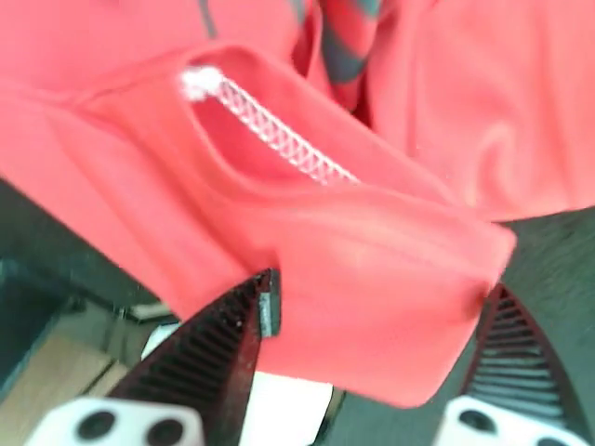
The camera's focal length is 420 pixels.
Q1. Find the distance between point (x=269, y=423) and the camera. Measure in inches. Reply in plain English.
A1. Point (x=269, y=423) sits 9.7 in from the camera.

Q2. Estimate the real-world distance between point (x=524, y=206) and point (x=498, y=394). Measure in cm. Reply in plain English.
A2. From point (x=524, y=206) to point (x=498, y=394) it is 9.6 cm.

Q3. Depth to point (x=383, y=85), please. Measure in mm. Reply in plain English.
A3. Point (x=383, y=85) is at a depth of 139 mm.

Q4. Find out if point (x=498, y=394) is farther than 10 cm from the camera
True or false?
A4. false

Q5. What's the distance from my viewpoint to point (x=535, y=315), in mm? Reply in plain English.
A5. The range from the camera to point (x=535, y=315) is 193 mm.

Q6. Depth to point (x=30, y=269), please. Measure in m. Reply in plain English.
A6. Point (x=30, y=269) lies at roughly 0.196 m from the camera.

